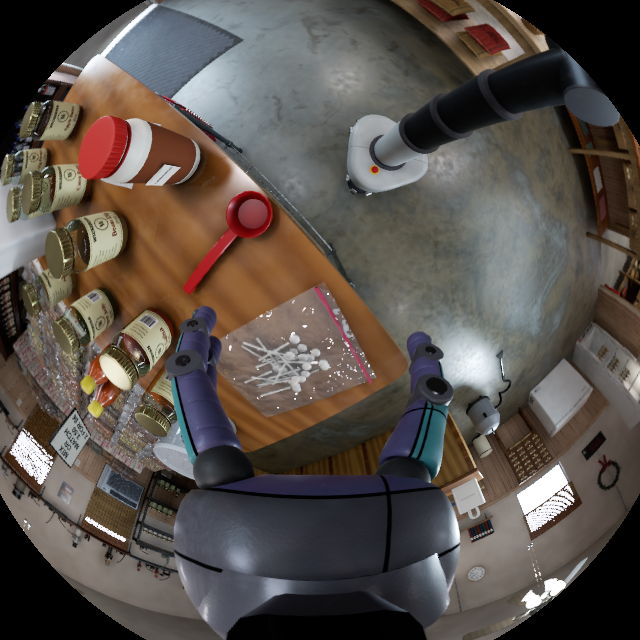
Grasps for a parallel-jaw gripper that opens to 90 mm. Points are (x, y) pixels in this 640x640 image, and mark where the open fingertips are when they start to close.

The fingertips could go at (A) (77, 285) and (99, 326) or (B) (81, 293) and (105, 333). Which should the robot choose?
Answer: B

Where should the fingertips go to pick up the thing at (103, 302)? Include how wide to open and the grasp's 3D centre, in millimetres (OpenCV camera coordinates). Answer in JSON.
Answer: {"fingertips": [[83, 289], [107, 332]], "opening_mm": 84, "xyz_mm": [-363, -14, 219]}

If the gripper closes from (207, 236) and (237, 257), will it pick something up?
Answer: Yes

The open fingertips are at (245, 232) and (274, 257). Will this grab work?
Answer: No

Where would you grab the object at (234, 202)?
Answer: [[210, 237], [234, 255]]

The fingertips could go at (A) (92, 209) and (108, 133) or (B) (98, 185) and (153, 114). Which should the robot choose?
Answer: B

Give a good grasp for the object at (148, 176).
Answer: [[110, 193], [139, 108]]

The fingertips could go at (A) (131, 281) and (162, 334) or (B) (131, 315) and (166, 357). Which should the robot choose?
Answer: B

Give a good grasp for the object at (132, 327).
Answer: [[135, 314], [167, 356]]

